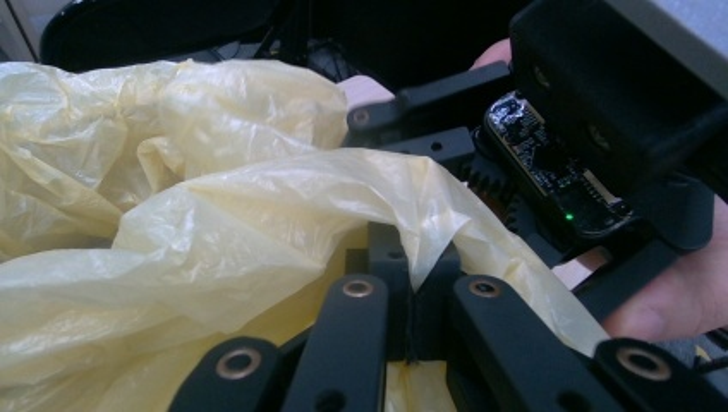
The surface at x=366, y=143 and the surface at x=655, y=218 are 9.6 centimeters apart.
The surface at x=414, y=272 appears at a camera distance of 8.1 centimeters.
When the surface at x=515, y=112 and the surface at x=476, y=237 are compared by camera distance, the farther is the surface at x=515, y=112.
